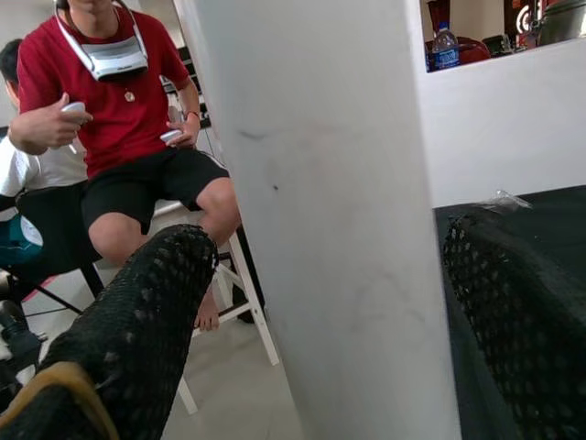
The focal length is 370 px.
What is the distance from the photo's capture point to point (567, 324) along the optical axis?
0.189 feet

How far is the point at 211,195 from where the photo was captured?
965 mm

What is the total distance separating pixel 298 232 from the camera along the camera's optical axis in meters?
0.07

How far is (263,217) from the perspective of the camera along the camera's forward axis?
7.8 cm

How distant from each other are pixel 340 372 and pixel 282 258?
1.06 inches

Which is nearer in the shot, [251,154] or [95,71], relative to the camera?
[251,154]

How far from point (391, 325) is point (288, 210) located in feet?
0.11

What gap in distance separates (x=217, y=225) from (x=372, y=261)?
0.93 m

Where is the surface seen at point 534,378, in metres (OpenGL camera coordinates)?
(0.042, -0.028, -0.063)

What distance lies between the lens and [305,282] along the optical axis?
75 mm

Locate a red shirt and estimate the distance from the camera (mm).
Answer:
[110, 100], 999 mm

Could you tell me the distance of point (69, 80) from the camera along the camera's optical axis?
3.161 feet

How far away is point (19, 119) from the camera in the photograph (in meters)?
0.86

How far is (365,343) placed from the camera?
0.251 feet

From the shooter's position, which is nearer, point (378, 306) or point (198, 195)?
point (378, 306)

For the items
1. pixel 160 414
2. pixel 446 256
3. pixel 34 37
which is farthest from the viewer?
pixel 34 37

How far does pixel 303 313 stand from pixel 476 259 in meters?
0.04

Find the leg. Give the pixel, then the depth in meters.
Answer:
(329, 182), 0.066 meters

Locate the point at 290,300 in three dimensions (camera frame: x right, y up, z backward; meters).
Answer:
(0.000, -0.018, -0.080)
